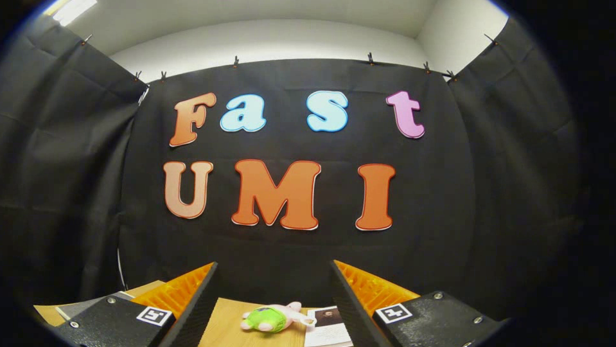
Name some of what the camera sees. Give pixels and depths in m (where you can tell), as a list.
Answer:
- small plush toy (273, 317): 0.439 m
- printed booklet (328, 329): 0.438 m
- table (237, 342)

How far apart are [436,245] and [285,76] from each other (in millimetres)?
1144

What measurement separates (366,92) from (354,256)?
0.82 metres

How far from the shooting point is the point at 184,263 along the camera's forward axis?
76.0cm

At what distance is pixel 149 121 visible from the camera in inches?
36.38

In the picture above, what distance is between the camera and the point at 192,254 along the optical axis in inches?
30.30

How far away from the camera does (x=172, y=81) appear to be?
39.81 inches

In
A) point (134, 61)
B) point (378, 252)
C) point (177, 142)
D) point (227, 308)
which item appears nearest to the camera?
point (227, 308)

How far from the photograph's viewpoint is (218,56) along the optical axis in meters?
1.46

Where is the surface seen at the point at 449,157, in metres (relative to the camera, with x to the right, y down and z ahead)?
(0.667, -0.085, 0.822)

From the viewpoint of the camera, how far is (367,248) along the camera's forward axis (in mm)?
757

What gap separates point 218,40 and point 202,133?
4.822ft

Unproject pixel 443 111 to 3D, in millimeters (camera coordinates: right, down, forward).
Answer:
(709, -357, 874)

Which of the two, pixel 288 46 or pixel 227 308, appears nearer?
pixel 227 308

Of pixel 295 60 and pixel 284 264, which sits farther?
pixel 295 60

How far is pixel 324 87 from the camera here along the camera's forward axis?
922 mm

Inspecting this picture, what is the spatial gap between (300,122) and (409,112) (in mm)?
520

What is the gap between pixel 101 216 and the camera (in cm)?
63.2
